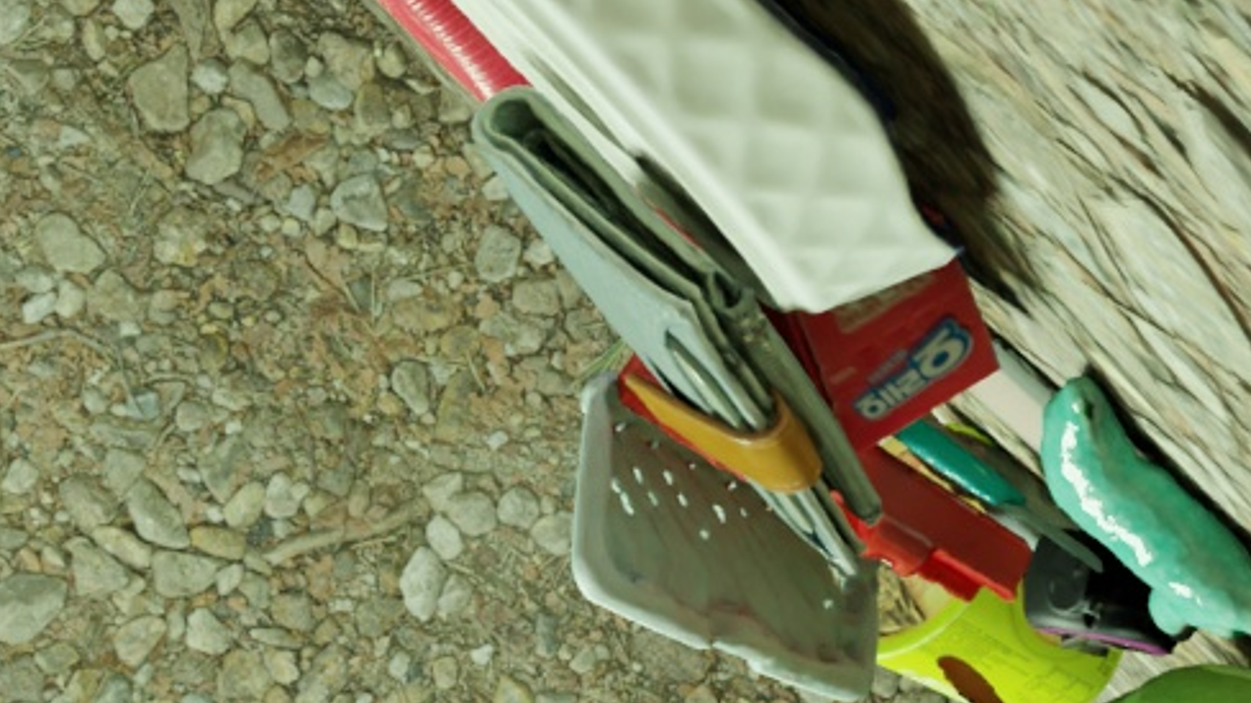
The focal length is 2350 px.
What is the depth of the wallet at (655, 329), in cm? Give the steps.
Endpoints: (471, 124), (857, 552)
True size ~ 15.4 cm
Size in the image = sqrt((857 - 471)**2 + (552 - 124)**2) = 576 px
Depth = focal length * true size / size in the image = 2350 * 15.4 / 576 = 62.8 cm
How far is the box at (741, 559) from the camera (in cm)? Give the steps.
Endpoints: (577, 472), (877, 642)
True size ~ 12.3 cm
Size in the image = sqrt((877 - 577)**2 + (642 - 472)**2) = 345 px
Depth = focal length * true size / size in the image = 2350 * 12.3 / 345 = 83.8 cm
